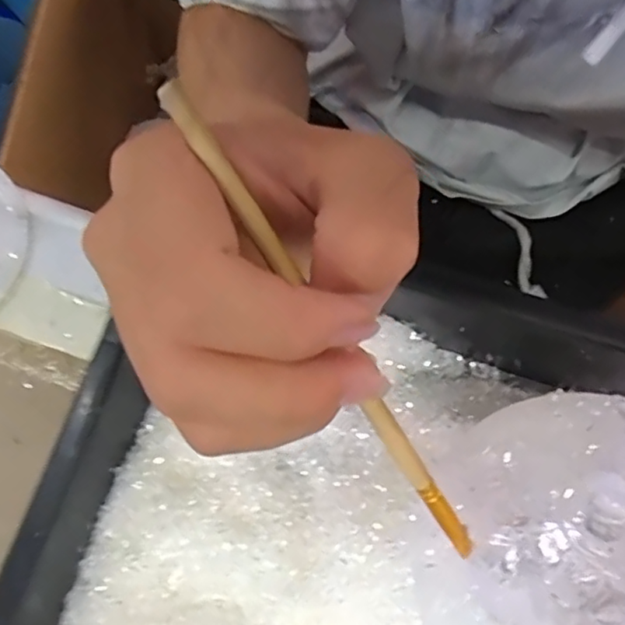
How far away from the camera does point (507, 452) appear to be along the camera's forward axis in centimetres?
21.8

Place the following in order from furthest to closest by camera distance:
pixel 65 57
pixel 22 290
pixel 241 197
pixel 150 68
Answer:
pixel 150 68, pixel 65 57, pixel 22 290, pixel 241 197

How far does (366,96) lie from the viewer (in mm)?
449

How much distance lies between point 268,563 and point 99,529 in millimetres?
84

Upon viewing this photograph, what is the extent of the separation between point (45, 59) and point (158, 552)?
27.53 inches

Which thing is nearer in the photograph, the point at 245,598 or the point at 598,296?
the point at 245,598

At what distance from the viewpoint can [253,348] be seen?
125 millimetres

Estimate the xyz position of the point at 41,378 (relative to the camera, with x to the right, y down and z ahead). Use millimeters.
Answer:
(-162, 39, 355)

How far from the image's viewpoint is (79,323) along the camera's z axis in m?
0.361

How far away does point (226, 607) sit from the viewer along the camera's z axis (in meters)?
0.293

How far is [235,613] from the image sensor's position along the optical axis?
292 millimetres

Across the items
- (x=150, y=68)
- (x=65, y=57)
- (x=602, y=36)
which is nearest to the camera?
(x=602, y=36)

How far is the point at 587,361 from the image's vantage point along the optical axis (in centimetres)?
32.2

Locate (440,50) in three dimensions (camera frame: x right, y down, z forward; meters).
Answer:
(0.076, -0.156, 0.354)

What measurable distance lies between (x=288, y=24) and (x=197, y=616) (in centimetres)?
32.6

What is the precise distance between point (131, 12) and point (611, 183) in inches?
29.04

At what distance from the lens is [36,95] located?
30.03 inches

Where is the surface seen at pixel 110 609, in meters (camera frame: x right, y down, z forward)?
(-0.095, 0.140, 0.280)

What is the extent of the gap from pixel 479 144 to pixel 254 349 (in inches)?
14.44

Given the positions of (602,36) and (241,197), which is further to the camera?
(602,36)

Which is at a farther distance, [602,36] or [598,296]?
[598,296]

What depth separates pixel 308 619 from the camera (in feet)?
0.941

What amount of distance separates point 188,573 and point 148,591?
2.0 centimetres
